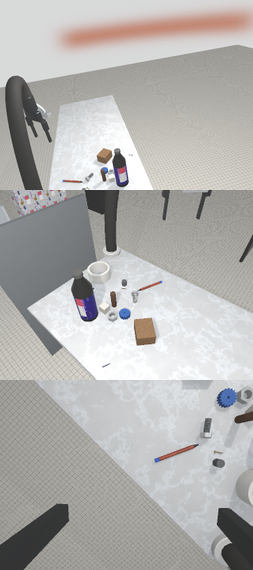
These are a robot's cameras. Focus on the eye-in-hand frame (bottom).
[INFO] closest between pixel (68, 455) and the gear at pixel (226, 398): the gear at pixel (226, 398)
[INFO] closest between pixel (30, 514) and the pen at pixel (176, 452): the pen at pixel (176, 452)
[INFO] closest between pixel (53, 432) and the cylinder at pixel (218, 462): the cylinder at pixel (218, 462)
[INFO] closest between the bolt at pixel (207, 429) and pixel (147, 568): the bolt at pixel (207, 429)
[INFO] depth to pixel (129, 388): 34.3 centimeters
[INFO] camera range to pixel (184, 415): 34.1 centimeters
